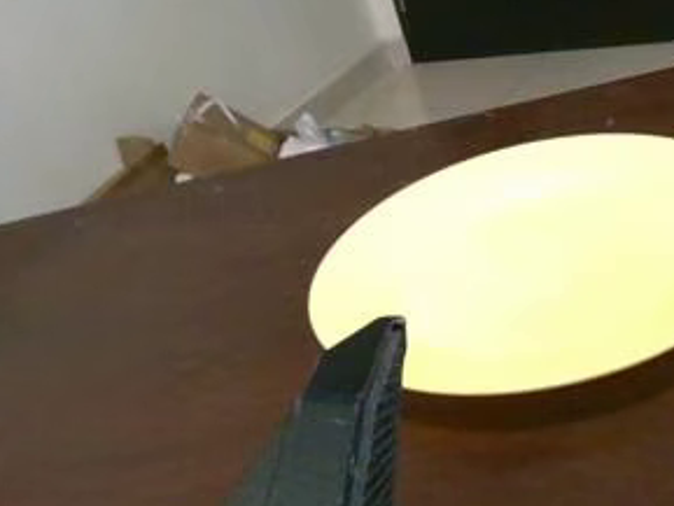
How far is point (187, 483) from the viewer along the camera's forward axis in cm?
37.4

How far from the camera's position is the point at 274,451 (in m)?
0.08

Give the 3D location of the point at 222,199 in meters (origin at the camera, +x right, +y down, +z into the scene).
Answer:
(-0.072, -0.036, 0.630)

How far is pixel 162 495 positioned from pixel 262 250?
19.4 centimetres

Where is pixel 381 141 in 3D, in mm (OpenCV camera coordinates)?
(31, -77, 639)

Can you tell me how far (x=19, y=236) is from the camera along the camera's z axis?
0.68 m

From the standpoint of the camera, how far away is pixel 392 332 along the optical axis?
0.347ft

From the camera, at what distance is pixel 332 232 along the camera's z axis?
1.754 feet

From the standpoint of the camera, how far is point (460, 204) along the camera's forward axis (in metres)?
0.49

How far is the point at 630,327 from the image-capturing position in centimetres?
35.7

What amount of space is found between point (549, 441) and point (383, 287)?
5.44 inches

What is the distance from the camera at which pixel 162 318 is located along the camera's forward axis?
503 millimetres

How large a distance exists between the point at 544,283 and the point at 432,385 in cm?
9.5

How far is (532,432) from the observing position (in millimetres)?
328

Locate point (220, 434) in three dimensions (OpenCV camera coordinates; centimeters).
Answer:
(-4.6, 7.3, 39.4)
